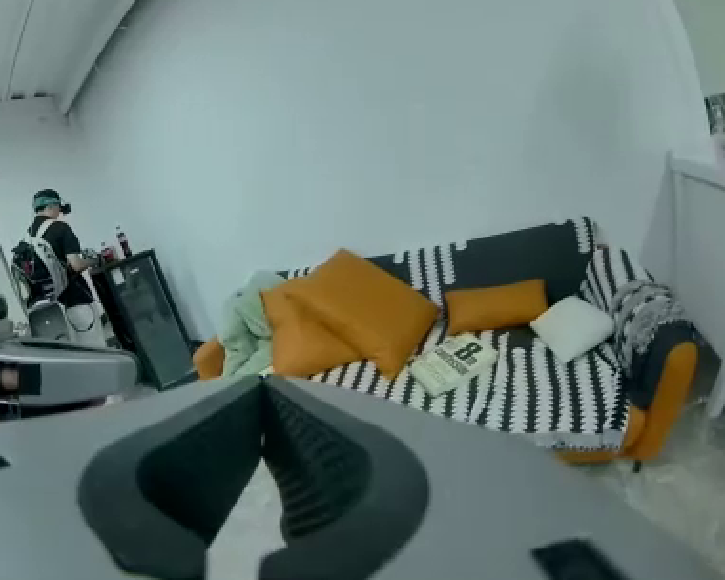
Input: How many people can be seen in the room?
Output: There is one person in view.
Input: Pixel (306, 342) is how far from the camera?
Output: 1.13 metres.
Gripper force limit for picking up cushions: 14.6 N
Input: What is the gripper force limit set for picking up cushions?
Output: 14.6 N
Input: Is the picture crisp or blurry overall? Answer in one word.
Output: Blurry
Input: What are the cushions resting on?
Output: A sofa with a patterned cover
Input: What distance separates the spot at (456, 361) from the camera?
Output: 0.98 metres.
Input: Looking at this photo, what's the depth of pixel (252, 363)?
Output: 1.28 metres.
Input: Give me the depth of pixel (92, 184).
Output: 1.88 metres.
